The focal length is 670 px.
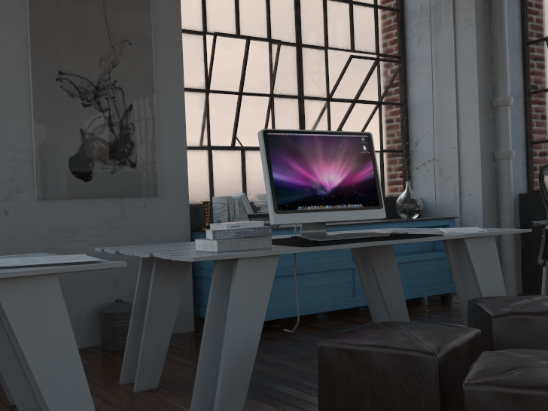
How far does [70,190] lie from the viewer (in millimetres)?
4274

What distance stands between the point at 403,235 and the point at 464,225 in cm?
274

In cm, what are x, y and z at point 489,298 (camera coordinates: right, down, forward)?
(97, 42, 302)

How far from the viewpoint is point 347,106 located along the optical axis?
6.13 meters

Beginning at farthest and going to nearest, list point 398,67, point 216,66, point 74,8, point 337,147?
point 398,67 → point 216,66 → point 74,8 → point 337,147

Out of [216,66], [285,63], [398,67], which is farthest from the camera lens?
[398,67]

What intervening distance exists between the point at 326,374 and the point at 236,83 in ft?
11.4

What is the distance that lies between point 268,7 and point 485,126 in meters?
2.12

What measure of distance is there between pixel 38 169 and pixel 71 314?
950 mm

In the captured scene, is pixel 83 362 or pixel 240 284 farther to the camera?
pixel 83 362

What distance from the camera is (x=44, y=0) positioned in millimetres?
4215

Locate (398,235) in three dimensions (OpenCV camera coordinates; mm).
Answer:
(636, 152, 3424)

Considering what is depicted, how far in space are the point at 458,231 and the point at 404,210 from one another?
91.0 inches

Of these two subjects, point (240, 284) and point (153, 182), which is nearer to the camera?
point (240, 284)

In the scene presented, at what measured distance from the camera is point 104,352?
414cm

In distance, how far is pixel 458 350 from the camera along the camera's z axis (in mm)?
2213

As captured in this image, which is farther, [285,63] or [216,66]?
[285,63]

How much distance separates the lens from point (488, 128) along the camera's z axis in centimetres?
585

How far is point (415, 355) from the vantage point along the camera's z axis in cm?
213

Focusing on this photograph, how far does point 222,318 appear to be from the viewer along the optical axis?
2.81m

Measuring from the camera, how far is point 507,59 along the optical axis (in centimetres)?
581

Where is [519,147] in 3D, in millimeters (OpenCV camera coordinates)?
(2216, -525, 6092)

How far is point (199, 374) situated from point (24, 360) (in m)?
0.72
